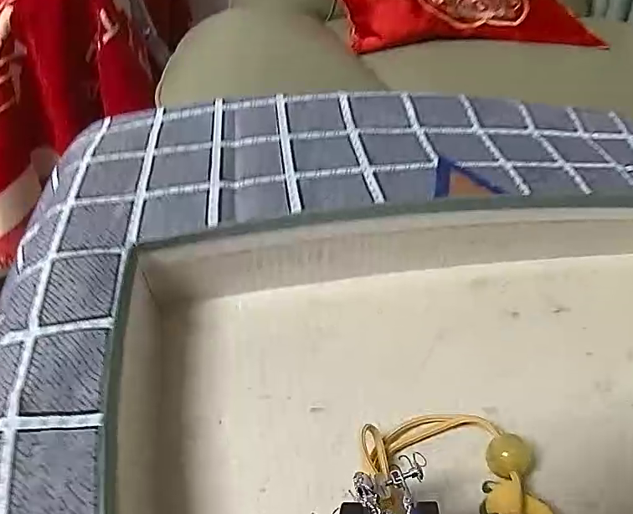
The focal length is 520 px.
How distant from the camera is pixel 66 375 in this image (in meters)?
0.18

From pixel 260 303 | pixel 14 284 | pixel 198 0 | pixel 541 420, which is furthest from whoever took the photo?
pixel 198 0

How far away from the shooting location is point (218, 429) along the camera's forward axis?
0.516 feet

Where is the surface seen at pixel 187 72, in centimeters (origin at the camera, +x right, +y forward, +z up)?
(-14.6, 54.7, 21.3)

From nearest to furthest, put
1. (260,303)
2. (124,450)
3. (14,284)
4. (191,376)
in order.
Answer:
(124,450) < (191,376) < (260,303) < (14,284)

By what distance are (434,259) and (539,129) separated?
17.0 cm

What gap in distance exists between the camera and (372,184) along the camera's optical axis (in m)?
0.26

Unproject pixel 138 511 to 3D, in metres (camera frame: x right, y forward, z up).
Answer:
(-0.051, 0.122, -0.065)

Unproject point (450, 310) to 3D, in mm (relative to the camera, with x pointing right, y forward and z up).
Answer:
(50, 190, -19)

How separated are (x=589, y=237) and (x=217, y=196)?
0.18m

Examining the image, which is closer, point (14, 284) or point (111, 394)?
point (111, 394)

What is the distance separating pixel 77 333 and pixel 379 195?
151 millimetres

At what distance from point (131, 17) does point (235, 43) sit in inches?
7.21

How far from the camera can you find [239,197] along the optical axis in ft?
0.83

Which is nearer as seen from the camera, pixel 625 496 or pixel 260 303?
pixel 625 496

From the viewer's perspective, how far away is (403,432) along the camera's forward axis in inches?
5.99

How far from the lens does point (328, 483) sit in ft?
0.47

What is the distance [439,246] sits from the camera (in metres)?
0.20

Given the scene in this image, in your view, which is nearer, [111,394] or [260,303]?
[111,394]

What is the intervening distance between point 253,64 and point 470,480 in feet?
1.66

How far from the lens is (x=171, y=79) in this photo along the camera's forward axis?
0.55m

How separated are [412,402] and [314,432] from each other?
34 mm

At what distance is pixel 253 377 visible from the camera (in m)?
0.17
